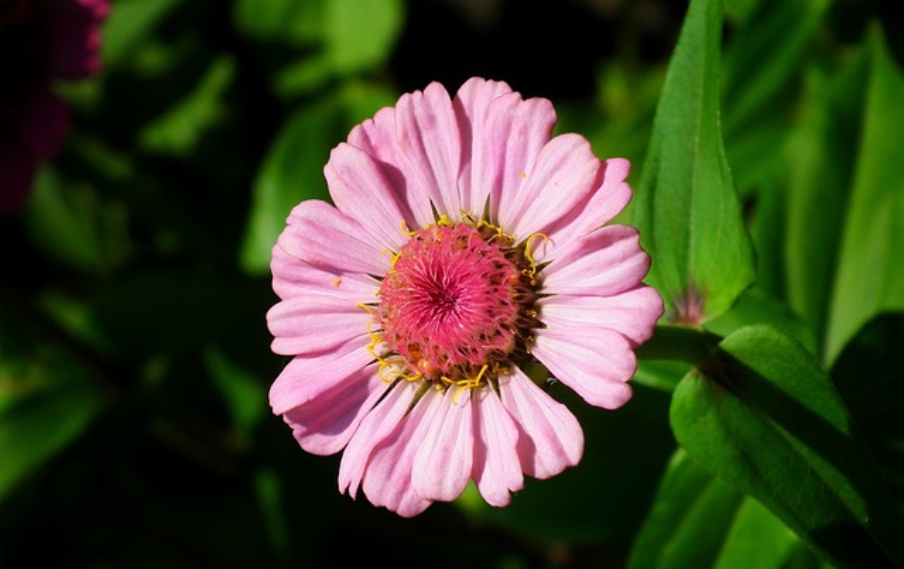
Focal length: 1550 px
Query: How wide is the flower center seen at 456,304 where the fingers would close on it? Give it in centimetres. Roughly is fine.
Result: approximately 2 centimetres
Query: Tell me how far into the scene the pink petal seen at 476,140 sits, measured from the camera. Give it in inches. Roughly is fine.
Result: approximately 8 inches
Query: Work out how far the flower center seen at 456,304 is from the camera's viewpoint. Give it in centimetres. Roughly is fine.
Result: approximately 22 centimetres
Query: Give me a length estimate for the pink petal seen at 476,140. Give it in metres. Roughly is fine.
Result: approximately 0.02 metres
